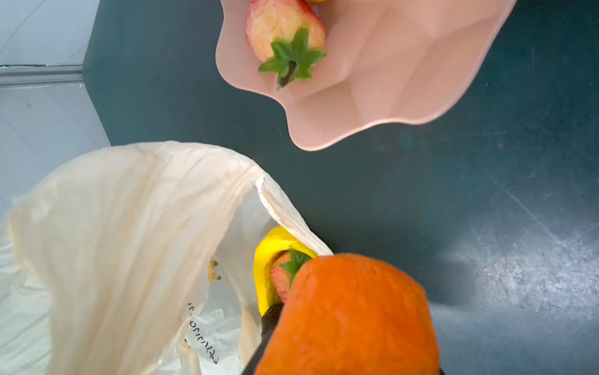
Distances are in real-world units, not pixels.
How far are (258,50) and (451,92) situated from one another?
0.400 feet

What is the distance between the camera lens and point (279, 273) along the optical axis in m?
0.319

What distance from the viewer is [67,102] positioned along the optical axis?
29.35 inches

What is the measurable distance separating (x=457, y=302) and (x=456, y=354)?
50 millimetres

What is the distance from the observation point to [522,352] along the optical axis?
0.649 feet

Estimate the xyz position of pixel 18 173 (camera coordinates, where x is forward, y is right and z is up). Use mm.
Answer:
(679, -569, 28)

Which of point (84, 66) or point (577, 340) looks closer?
point (577, 340)

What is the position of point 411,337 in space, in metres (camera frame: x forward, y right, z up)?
(0.066, 0.026, -0.033)

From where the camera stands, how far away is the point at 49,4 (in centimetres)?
55.3

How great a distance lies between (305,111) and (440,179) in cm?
11.0

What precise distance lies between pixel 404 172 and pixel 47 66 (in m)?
0.841

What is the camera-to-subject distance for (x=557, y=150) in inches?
5.91

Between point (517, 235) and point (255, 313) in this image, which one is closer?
point (517, 235)

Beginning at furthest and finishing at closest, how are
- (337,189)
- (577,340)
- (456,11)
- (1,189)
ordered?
(1,189) → (337,189) → (577,340) → (456,11)

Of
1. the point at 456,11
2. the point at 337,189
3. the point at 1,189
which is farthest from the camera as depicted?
the point at 1,189

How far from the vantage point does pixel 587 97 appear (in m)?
0.135

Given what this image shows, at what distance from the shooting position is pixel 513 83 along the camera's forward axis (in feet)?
0.514

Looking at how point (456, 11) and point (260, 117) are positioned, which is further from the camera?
point (260, 117)

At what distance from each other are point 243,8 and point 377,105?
0.138m

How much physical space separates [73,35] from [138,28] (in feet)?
0.868

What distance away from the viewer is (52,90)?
28.88 inches

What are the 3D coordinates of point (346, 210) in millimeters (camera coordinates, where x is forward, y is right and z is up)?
(281, 47, -21)

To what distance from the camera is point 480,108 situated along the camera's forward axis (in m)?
0.173
